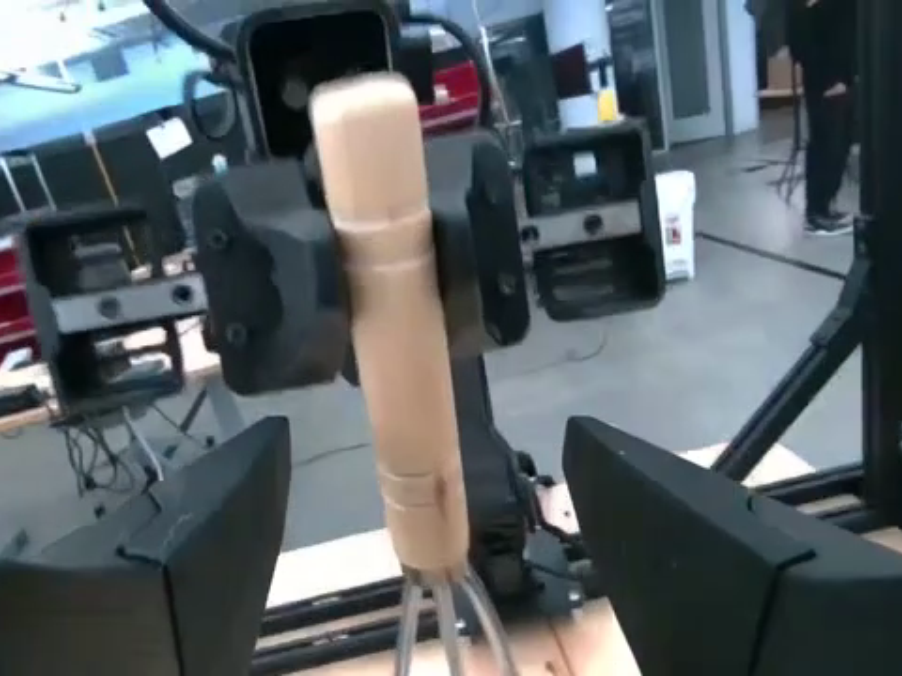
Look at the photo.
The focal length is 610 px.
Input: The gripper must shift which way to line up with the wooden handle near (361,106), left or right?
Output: left
